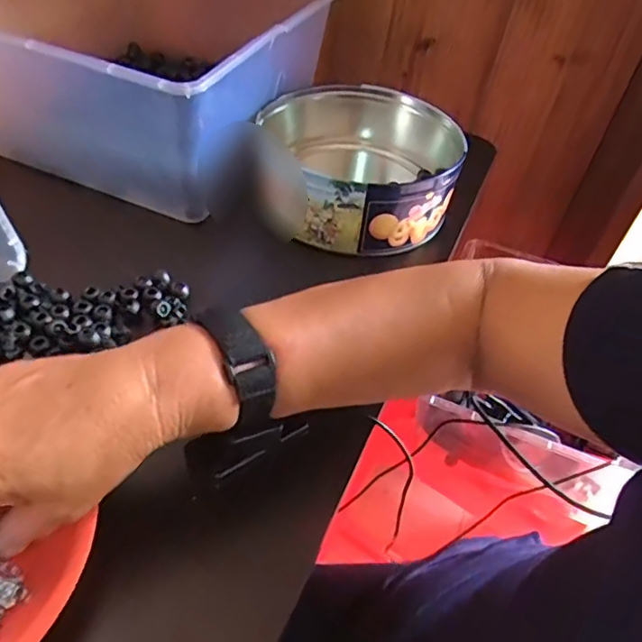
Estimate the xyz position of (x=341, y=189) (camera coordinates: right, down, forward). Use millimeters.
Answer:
(17, -109, 464)

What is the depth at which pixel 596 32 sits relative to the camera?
700 mm

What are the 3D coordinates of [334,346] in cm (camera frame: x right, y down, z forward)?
(0.8, 1.4, 30.8)

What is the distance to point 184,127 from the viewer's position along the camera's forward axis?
1.438 ft

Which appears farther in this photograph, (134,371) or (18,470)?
(134,371)

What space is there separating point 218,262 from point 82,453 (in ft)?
1.08

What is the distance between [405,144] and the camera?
62.9cm

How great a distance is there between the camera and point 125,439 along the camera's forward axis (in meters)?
0.26

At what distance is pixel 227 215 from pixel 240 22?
0.30 meters

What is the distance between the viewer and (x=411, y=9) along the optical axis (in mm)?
658

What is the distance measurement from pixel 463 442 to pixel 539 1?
0.52 m

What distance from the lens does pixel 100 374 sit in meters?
0.28

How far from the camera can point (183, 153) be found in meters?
0.46

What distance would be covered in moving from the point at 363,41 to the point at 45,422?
0.62 metres

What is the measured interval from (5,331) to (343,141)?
0.38 metres

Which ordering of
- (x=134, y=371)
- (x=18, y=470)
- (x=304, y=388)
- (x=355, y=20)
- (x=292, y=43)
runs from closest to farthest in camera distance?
(x=18, y=470)
(x=134, y=371)
(x=304, y=388)
(x=292, y=43)
(x=355, y=20)

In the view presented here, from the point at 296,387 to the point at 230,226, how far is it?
276 millimetres

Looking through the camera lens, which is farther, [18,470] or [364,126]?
[364,126]

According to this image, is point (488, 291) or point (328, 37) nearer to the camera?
point (488, 291)

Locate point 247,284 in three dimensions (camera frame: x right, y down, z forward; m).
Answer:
(-0.075, -0.037, 0.567)

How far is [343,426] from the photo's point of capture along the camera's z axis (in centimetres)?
38.6

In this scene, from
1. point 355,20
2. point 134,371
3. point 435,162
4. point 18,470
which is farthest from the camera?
point 355,20

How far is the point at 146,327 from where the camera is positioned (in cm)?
43.6
